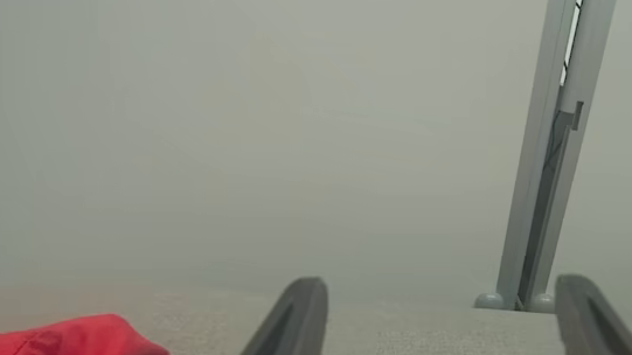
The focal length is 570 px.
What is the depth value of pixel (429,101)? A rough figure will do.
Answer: 67 centimetres
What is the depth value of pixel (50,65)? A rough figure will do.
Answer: 74 centimetres
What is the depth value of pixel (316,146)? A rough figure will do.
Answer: 71 centimetres
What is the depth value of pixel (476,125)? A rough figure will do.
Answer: 67 centimetres
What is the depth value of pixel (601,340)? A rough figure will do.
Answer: 8 centimetres
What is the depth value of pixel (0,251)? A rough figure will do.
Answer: 84 centimetres
